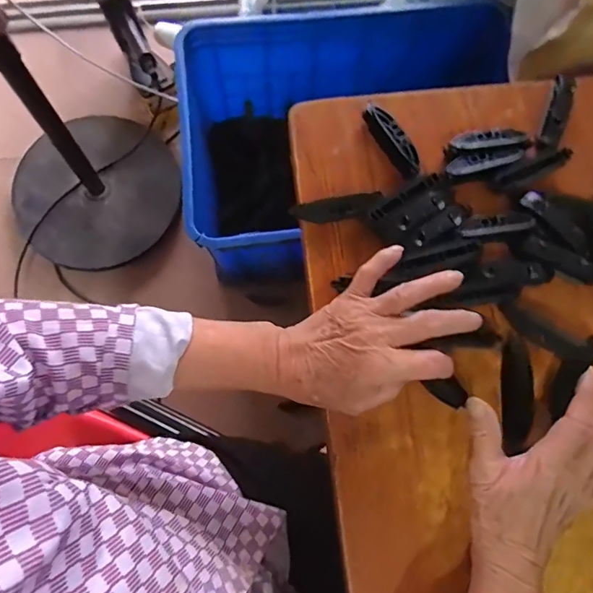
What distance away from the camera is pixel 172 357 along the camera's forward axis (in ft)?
1.043

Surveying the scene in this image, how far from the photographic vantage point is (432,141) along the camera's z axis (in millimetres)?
423

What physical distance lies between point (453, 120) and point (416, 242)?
137 mm

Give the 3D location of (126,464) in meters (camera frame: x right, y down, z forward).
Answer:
(-0.158, 0.156, 0.416)

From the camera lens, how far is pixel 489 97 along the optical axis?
1.413ft

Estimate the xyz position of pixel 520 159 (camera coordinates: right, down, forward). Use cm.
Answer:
(20.1, -12.3, 40.3)

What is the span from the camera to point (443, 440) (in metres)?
0.371

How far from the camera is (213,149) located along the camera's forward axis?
1.114 m

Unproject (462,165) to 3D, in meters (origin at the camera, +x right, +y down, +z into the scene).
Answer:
(0.149, -0.118, 0.403)

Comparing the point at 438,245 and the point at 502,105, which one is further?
the point at 502,105

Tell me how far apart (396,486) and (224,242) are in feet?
1.523

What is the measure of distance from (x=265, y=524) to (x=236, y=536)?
0.090ft

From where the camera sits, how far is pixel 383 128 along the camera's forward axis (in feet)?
1.323

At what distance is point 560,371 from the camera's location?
381 mm

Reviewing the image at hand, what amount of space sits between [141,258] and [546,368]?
812mm

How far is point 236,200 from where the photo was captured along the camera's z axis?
111.2 centimetres

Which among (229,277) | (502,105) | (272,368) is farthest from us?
(229,277)

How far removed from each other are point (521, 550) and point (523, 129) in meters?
0.354

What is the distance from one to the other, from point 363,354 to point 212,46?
2.362ft

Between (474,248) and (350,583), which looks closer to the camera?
(350,583)

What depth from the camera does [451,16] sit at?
2.694 ft

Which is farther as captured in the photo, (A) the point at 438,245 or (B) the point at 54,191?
(B) the point at 54,191

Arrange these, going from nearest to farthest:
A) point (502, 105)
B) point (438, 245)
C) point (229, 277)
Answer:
point (438, 245) < point (502, 105) < point (229, 277)
